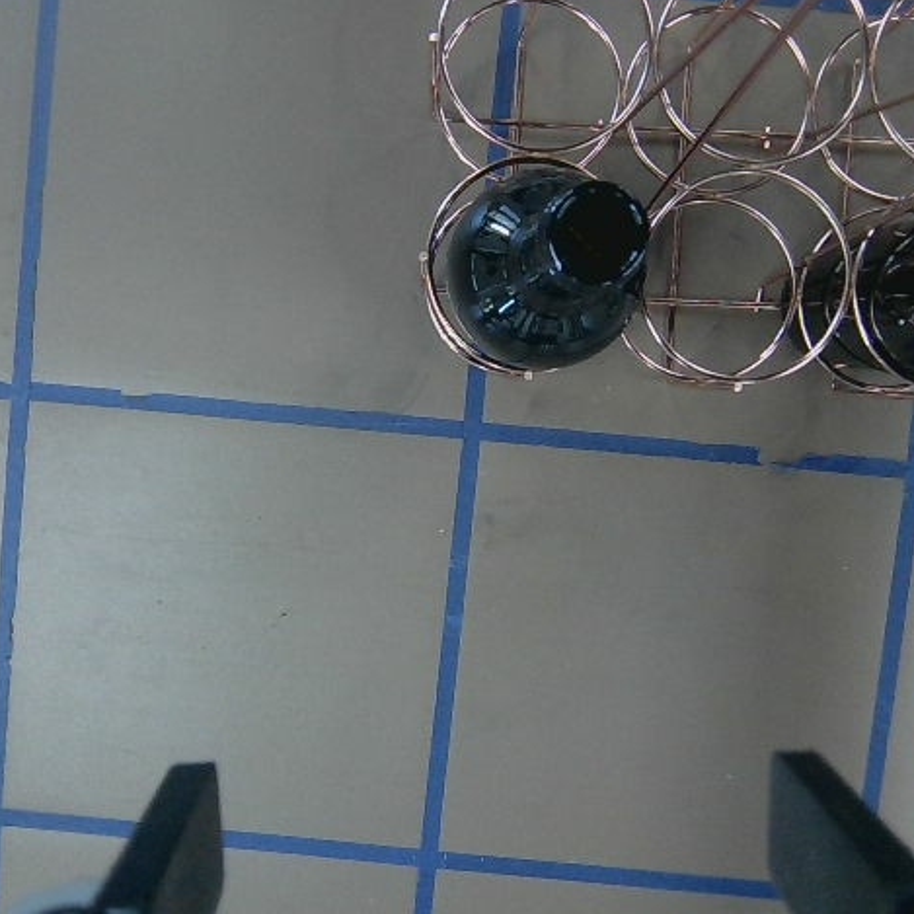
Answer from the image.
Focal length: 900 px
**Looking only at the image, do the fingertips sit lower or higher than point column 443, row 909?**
higher

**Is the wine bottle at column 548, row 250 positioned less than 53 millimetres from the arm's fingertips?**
no

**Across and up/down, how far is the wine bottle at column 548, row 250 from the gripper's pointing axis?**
right 20 millimetres / up 102 millimetres

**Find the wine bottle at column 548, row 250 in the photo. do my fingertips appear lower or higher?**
lower

